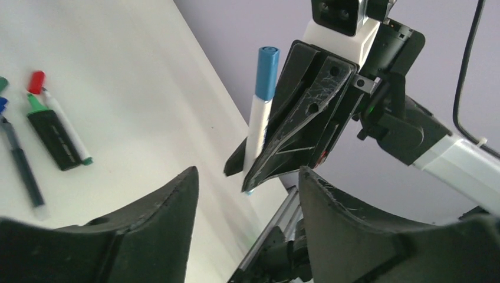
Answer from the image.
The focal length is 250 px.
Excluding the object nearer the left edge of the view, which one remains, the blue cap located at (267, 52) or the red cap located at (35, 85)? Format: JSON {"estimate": "the blue cap"}
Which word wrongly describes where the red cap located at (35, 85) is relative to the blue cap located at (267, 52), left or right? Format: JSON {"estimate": "right"}
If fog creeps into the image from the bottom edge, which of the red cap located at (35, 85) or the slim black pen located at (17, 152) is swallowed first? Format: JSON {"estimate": "the slim black pen"}
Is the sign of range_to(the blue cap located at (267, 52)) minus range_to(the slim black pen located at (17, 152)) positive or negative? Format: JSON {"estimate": "negative"}
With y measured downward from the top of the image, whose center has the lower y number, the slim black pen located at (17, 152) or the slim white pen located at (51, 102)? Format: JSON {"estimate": "the slim white pen"}
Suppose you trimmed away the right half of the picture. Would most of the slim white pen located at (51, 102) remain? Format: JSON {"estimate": "yes"}
